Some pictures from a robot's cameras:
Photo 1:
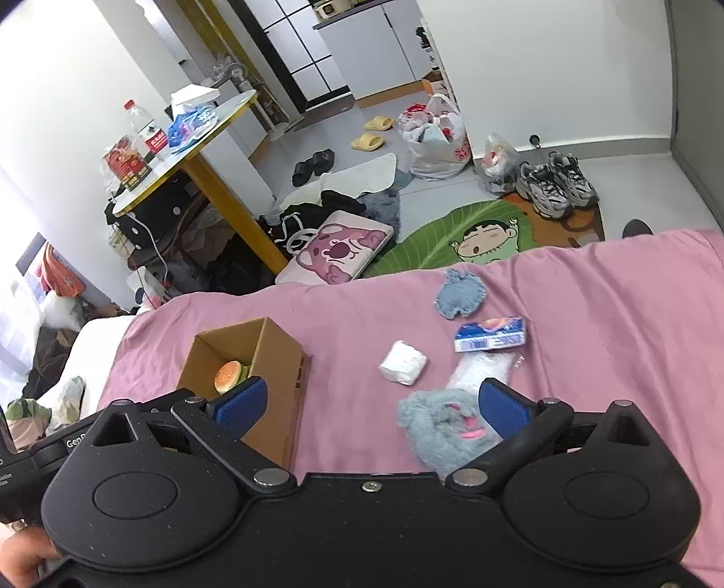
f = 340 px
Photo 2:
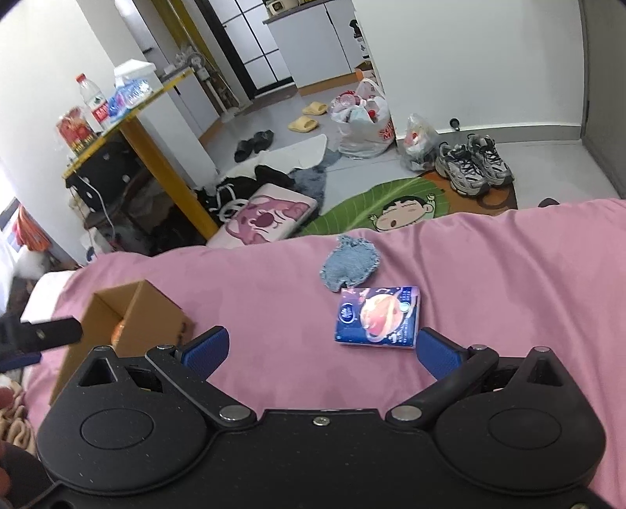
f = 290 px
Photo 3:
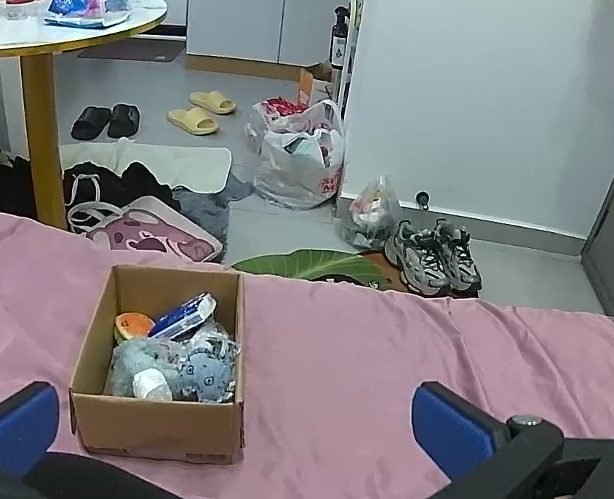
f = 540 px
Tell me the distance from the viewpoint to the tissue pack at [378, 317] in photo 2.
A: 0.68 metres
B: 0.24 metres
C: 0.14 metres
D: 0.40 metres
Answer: B
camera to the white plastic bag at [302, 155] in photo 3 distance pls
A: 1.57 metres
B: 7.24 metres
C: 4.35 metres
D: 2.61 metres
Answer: A
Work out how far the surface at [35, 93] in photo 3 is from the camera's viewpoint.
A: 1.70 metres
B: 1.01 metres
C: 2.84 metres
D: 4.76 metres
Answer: B
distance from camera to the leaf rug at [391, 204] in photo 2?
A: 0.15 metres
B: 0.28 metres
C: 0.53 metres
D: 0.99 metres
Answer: D
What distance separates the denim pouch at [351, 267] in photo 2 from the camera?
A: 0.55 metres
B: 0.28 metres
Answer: B
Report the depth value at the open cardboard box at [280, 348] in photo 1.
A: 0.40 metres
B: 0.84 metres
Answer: A
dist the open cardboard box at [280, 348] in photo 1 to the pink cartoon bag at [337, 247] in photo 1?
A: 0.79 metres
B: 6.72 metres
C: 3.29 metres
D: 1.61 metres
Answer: A
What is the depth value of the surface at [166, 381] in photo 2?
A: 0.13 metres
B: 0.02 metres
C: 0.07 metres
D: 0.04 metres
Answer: C
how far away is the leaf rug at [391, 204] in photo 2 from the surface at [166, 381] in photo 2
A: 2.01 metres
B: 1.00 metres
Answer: B
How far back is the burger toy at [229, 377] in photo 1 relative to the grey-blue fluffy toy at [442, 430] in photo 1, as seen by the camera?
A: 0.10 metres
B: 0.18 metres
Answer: B
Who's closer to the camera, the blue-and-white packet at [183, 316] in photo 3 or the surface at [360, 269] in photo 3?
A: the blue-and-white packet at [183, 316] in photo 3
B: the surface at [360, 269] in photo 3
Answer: A
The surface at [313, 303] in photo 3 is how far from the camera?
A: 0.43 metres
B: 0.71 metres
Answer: B
